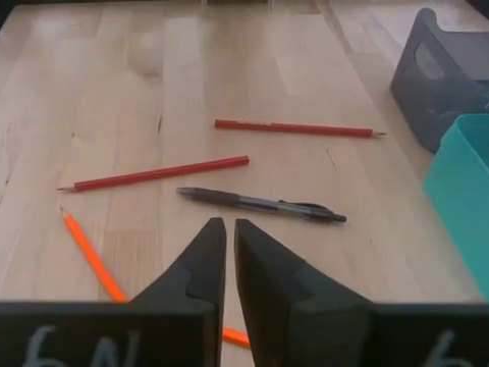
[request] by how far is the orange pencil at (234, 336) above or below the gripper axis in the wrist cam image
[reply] down 11.9cm
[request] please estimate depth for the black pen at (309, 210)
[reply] about 27.8cm
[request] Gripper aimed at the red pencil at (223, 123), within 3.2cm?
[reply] yes
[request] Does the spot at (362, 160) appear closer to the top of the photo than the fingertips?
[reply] yes
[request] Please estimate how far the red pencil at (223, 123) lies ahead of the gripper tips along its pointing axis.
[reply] about 24.7cm
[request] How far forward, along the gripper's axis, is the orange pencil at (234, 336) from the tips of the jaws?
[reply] about 7.4cm
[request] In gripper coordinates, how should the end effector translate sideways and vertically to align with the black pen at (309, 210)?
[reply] right 8.0cm; down 6.5cm
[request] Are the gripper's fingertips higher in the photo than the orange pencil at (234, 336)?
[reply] yes
